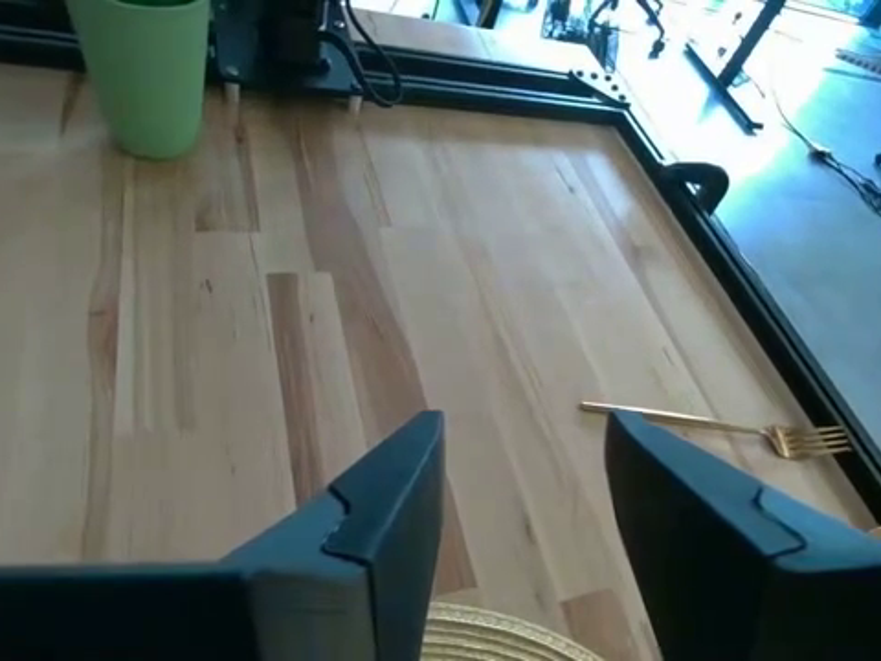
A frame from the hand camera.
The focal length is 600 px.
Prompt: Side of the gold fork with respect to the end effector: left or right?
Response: Right.

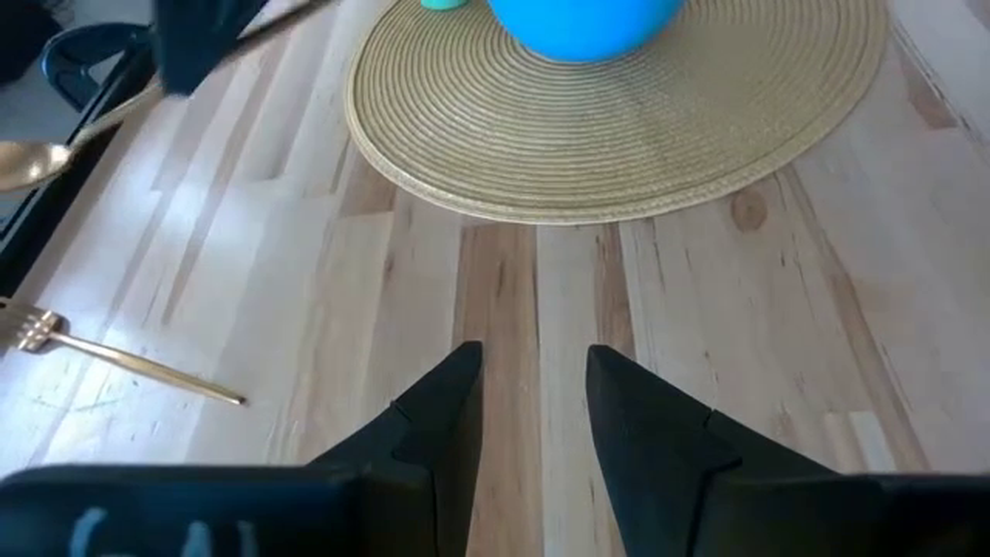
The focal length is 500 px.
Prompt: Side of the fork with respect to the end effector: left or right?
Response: Left.

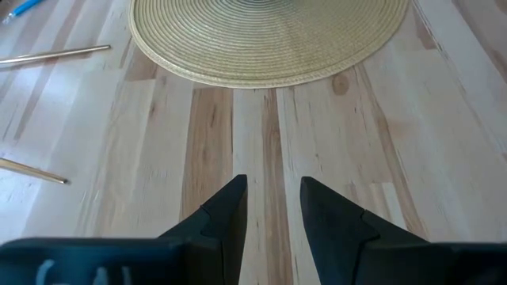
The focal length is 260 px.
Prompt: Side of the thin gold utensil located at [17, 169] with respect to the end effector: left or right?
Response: Left.

